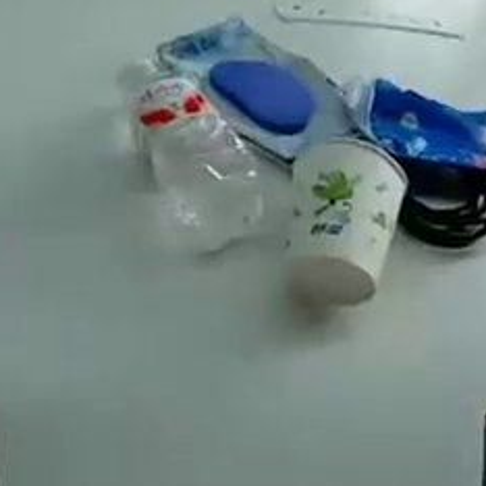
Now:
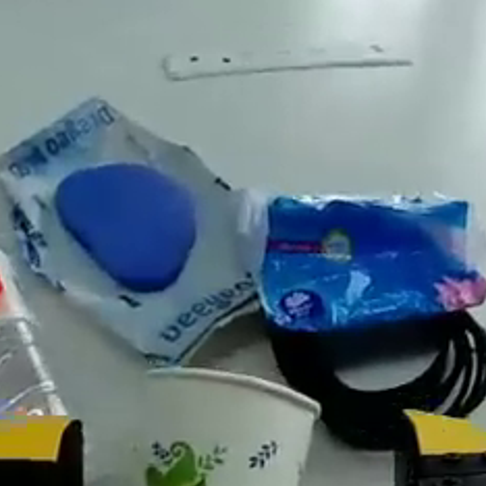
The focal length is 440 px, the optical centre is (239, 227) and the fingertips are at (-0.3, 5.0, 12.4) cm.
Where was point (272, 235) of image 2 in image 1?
[375, 100]
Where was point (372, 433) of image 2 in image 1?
[431, 228]
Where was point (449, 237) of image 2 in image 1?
[480, 131]
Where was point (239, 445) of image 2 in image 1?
[370, 177]
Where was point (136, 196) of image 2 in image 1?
[271, 79]
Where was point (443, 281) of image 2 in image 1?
[476, 154]
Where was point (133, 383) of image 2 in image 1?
[281, 178]
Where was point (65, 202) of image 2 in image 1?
[217, 78]
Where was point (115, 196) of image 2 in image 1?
[256, 77]
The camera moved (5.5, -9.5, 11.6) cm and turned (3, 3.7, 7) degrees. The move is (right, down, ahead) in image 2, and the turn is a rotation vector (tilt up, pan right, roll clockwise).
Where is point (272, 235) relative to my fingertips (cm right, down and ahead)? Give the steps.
In image 1: (375, 100)
Lens distortion: too large to triangulate
Estimated depth ≈ 21.5 cm
Right of the camera = (x − centre x) × depth / focal length = (272 − 239) × 21.5 / 440 = 1.6 cm
Down from the camera = (y − centre y) × depth / focal length = (235 − 227) × 21.5 / 440 = 0.4 cm
Offset = (right, down, depth) − fingertips = (1.6, 0.4, 21.5) − (-0.3, 5.0, 12.4) = (1.9, -4.6, 9.1) cm
Between the fingers? no
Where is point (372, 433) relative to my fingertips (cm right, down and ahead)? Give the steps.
In image 1: (431, 228)
Lens distortion: too large to triangulate
Estimated depth ≈ 18.3 cm
Right of the camera ≈ 6.3 cm
Down from the camera ≈ 9.6 cm
Offset = (right, down, depth) − fingertips = (6.3, 9.6, 18.3) − (-0.3, 5.0, 12.4) = (6.6, 4.6, 5.9) cm
Between the fingers? no
